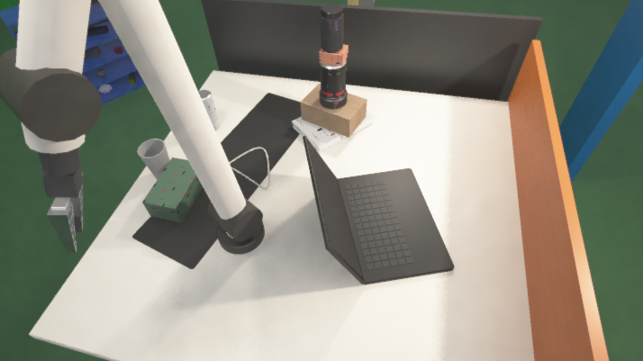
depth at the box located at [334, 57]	107 cm.
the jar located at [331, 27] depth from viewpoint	100 cm.
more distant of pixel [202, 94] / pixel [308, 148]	Pixel [202, 94].
